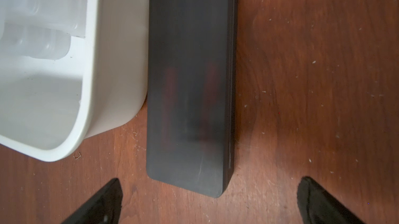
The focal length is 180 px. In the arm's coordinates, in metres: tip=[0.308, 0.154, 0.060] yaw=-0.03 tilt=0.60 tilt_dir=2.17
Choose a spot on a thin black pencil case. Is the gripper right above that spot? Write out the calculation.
Thin black pencil case: pixel (190, 62)
Spot straight below the gripper: (227, 167)
Error right in the picture ≈ -0.029 m
Error up in the picture ≈ 0.067 m
Picture right, in the arm's axes = (cos(yaw), sin(yaw)) = (cos(-0.03), sin(-0.03)) = (1.000, -0.030)
Picture up, in the arm's axes = (-sin(yaw), cos(yaw)) = (0.030, 1.000)
Move = error right × picture right + error up × picture up = -0.029 × (1.000, -0.030) + 0.067 × (0.030, 1.000) = (-0.027, 0.068) m
New position = tip + move = (0.308, 0.154) + (-0.027, 0.068) = (0.281, 0.222) m
Distance to move = √((-0.027)² + 0.068²) = 0.073 m
Lined up (within 0.02 m)? 0.073 ≥ 0.02, so no
